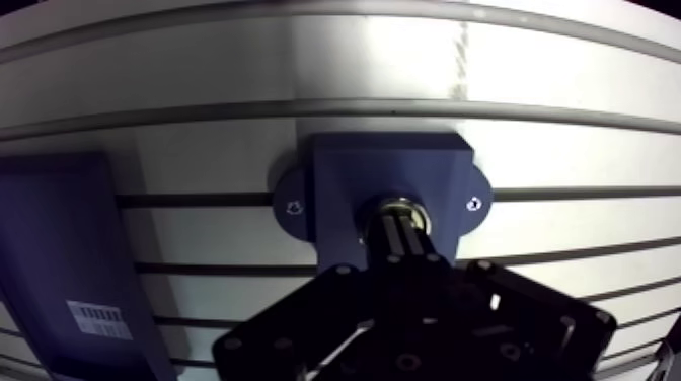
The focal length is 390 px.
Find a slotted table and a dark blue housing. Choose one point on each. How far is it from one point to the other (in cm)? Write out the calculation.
Slotted table: at (568, 152), depth ~ 19.6 cm
Dark blue housing: at (339, 187), depth ~ 17.9 cm
Offset across the image ~ 13.8 cm
Depth offset = 19.6 - 17.9 = 1.7 cm
Distance = sqrt(offset across the image**2 + depth offset**2) = sqrt(13.8**2 + 1.7**2) = 13.9 cm
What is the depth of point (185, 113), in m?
0.191
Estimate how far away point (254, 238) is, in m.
0.222
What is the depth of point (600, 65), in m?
0.171
